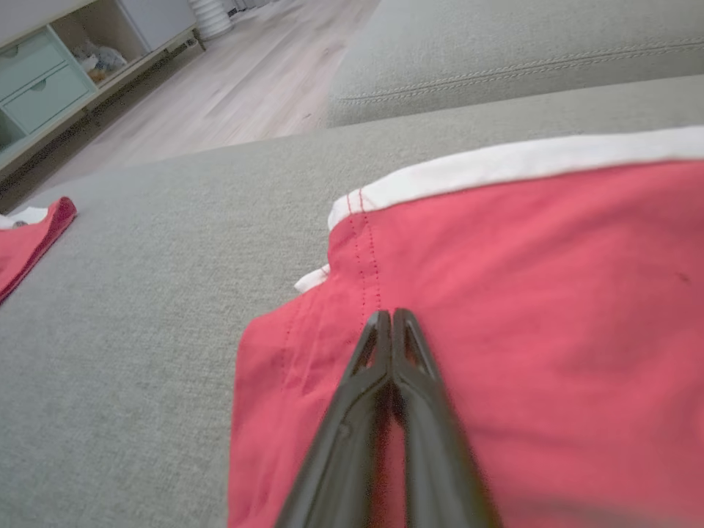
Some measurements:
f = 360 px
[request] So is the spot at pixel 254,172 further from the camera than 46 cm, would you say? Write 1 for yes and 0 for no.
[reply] 0
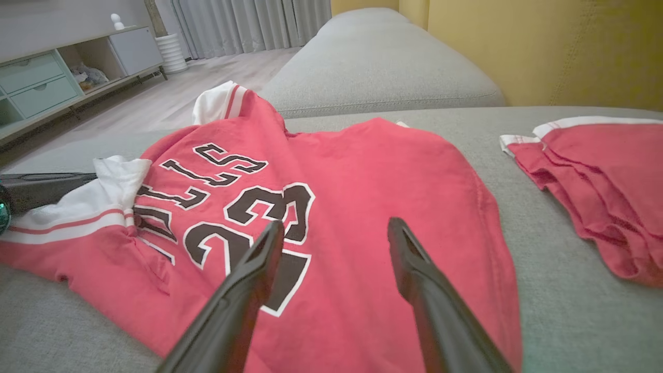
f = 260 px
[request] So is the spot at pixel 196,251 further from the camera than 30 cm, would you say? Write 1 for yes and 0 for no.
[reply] 0
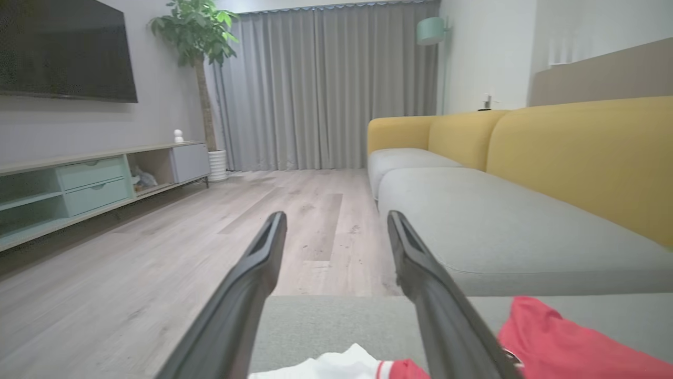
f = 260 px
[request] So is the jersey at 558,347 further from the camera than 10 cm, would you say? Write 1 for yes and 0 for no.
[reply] 1
